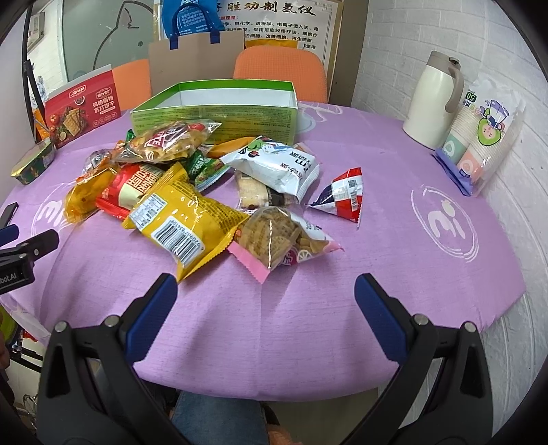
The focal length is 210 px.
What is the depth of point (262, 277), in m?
0.129
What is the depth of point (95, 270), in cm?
15.7
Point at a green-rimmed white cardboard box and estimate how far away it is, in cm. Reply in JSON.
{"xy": [250, 107], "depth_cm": 26.6}
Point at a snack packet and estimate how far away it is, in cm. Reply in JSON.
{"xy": [282, 167], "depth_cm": 20.6}
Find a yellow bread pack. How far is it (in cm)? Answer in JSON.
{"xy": [192, 226], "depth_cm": 16.4}
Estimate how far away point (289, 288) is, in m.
0.165
